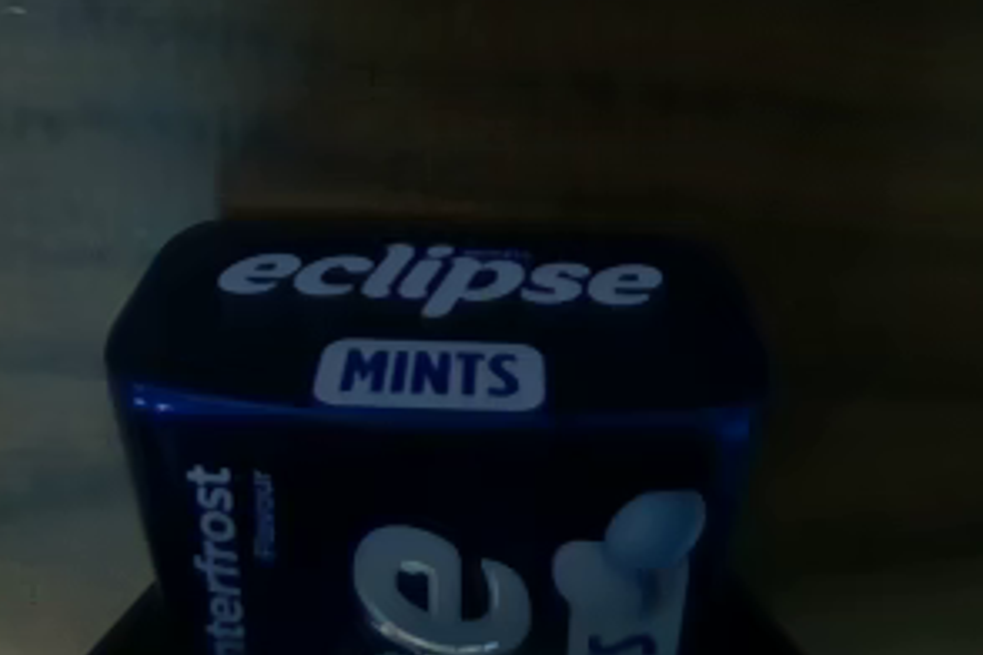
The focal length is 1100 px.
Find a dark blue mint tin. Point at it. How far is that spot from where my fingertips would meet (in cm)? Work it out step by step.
Where the fingertips would meet: pixel (478, 554), depth ≈ 9.9 cm
Dark blue mint tin: pixel (439, 406), depth ≈ 6.0 cm
Forward = object depth - fingertip depth = 6.0 - 9.9 = -3.9 cm
Right of the fingertips ≈ -0.2 cm
Down from the fingertips ≈ -2.0 cm
Distance = √(forward² + right² + down²) = √((-3.9)² + (-0.2)² + (-2.0)²) = 4.4 cm
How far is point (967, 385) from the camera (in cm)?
8.4
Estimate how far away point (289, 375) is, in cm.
6.1
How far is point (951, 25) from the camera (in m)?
0.07
